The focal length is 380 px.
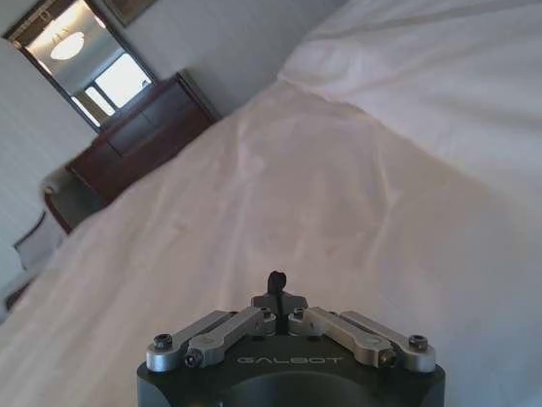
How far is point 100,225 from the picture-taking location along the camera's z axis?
1244 millimetres

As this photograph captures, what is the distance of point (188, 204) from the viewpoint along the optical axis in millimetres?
790

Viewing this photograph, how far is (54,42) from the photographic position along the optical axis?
2.974 metres

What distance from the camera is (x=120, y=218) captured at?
43.49 inches

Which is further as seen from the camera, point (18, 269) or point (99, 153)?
point (18, 269)

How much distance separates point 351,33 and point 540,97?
520mm

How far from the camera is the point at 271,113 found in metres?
0.909

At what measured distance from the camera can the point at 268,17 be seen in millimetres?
3112

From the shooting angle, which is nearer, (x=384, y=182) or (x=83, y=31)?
(x=384, y=182)

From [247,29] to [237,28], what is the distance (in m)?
0.079

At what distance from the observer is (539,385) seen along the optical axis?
0.184 meters

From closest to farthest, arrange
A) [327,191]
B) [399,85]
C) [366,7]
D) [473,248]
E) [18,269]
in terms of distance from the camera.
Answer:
[473,248], [399,85], [327,191], [366,7], [18,269]

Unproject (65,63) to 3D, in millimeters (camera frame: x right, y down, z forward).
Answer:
(-1659, -1130, 3041)

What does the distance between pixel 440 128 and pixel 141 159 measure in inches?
113.40

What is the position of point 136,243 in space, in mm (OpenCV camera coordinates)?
(-289, 87, 806)

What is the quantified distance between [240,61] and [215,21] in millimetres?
361

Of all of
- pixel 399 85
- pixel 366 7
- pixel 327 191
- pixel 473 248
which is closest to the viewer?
pixel 473 248

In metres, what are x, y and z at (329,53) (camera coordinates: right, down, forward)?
(0.118, -0.304, 0.785)

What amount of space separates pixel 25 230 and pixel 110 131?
151.9 centimetres

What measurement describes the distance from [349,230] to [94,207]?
10.483 feet

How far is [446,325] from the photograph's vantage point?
23.5cm

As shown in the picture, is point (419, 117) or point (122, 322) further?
point (122, 322)

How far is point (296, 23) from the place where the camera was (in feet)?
10.344
